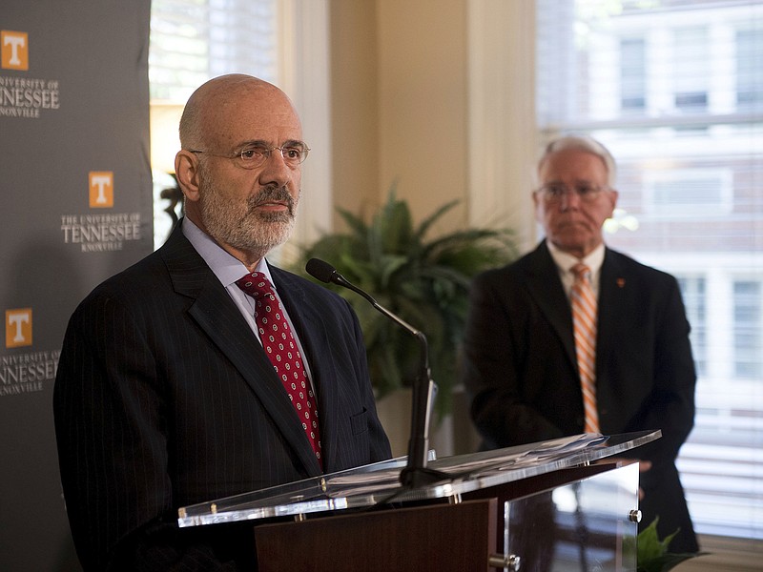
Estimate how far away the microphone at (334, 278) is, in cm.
156.8
